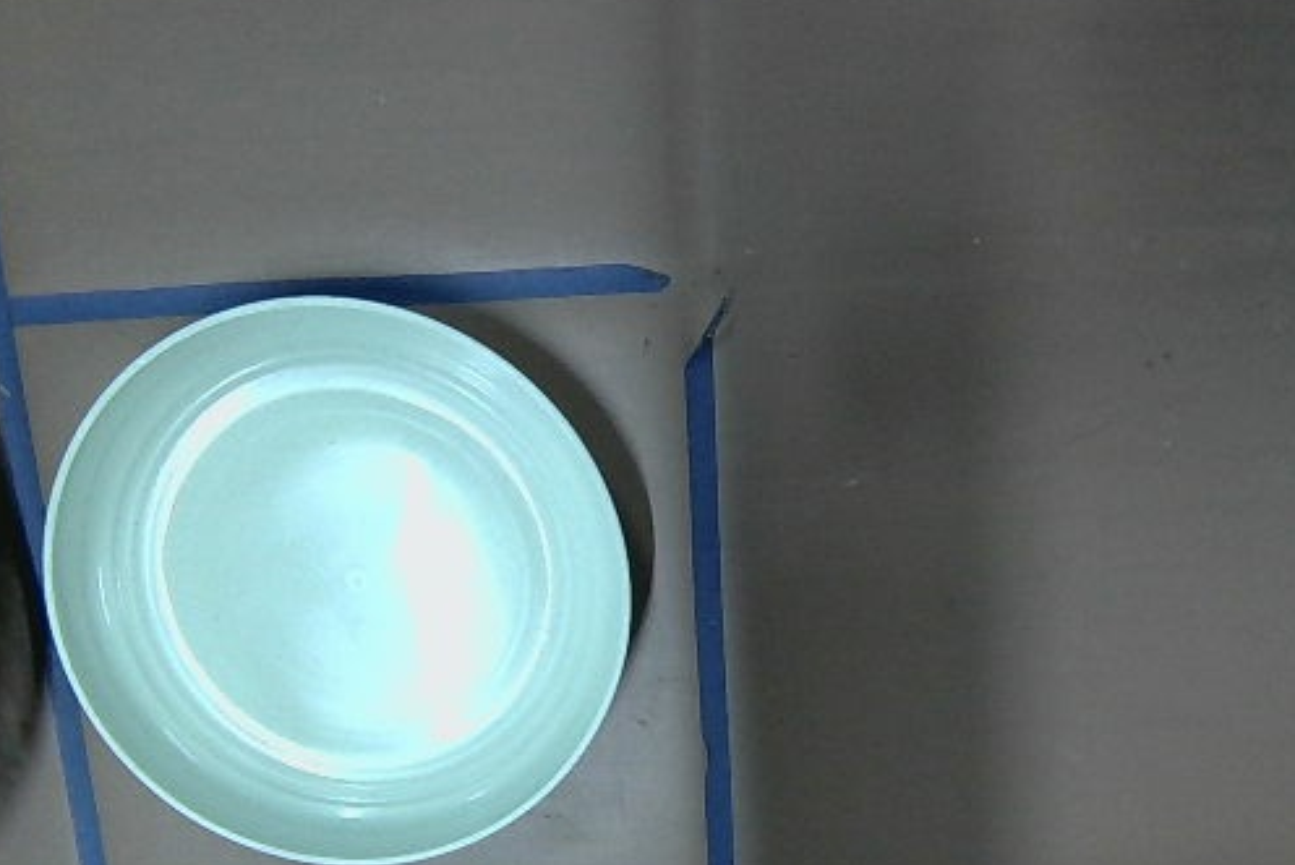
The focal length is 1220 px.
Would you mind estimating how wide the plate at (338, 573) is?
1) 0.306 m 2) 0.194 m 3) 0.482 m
2) 0.194 m
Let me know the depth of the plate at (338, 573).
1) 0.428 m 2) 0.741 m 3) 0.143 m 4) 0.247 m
1) 0.428 m
